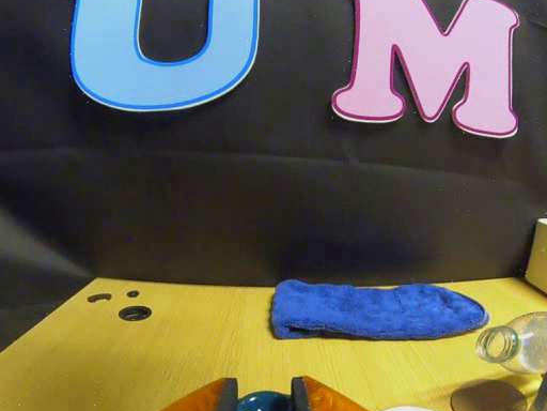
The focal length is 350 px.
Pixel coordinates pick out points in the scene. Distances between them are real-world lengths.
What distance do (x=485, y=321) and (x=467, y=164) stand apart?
29.7cm

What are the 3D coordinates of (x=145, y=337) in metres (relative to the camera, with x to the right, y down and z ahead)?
(-0.179, 0.209, 0.431)

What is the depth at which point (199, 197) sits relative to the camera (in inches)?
20.87

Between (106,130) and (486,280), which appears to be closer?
(106,130)

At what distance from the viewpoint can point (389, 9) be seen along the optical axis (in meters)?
0.428

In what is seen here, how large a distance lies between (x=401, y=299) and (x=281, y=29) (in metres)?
0.534

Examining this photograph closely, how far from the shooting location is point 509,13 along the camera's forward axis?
414mm

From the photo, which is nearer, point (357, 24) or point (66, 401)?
point (66, 401)

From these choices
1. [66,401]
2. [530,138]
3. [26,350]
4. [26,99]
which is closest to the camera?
[66,401]

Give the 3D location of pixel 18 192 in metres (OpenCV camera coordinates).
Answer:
(-0.440, -0.034, 0.481)

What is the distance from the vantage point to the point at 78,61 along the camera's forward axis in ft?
1.308

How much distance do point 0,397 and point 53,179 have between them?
1.281 ft

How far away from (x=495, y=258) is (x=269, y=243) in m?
0.470

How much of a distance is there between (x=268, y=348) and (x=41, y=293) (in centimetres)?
48.7

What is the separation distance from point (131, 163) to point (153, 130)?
0.069m

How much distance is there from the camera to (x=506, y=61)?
17.72 inches

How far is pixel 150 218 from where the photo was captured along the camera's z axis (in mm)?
545

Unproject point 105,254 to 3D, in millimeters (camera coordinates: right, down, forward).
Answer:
(-310, 98, 579)

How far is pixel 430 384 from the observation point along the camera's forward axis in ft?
1.084

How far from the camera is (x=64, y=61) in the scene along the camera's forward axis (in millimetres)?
407

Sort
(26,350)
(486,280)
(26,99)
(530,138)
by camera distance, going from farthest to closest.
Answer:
1. (486,280)
2. (530,138)
3. (26,99)
4. (26,350)

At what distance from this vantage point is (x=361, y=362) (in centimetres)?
39.4

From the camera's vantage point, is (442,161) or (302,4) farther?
(442,161)
